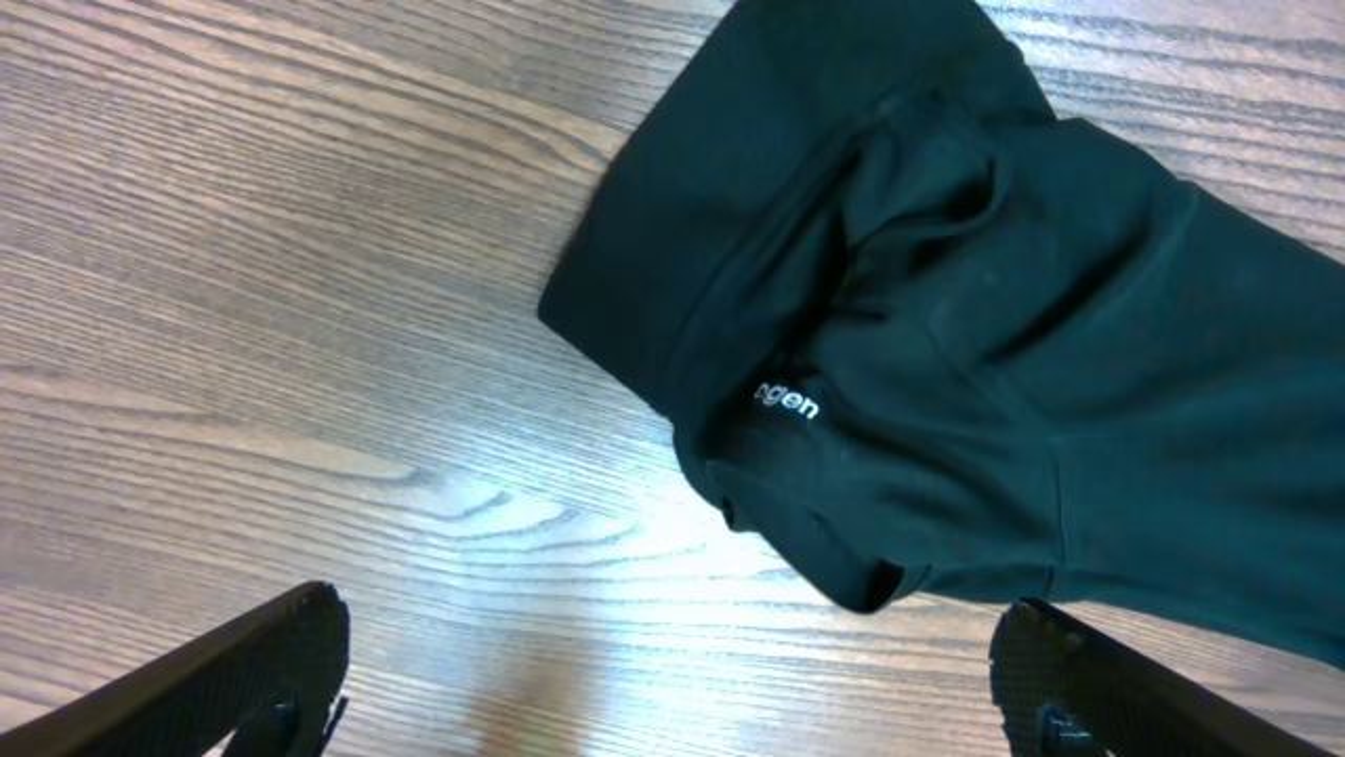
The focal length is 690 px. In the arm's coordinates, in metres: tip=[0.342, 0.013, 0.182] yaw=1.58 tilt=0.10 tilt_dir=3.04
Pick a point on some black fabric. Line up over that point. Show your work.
Black fabric: at (982, 354)
Going straight down, the gripper lands at: (668, 300)
Error right in the picture ≈ 0.122 m
Error up in the picture ≈ -0.016 m
Picture right, in the arm's axes = (cos(yaw), sin(yaw)) = (cos(1.58), sin(1.58)) = (-0.009, 1.000)
Picture up, in the arm's axes = (-sin(yaw), cos(yaw)) = (-1.000, -0.009)
Move = error right × picture right + error up × picture up = 0.122 × (-0.009, 1.000) + (-0.016) × (-1.000, -0.009) = (0.015, 0.122) m
Target = tip + move = (0.342, 0.013) + (0.015, 0.122) = (0.357, 0.135) m
Distance to move = √(0.015² + 0.122²) = 0.123 m
Lined up to begin with (within 0.02 m)? 0.123 ≥ 0.02, so no
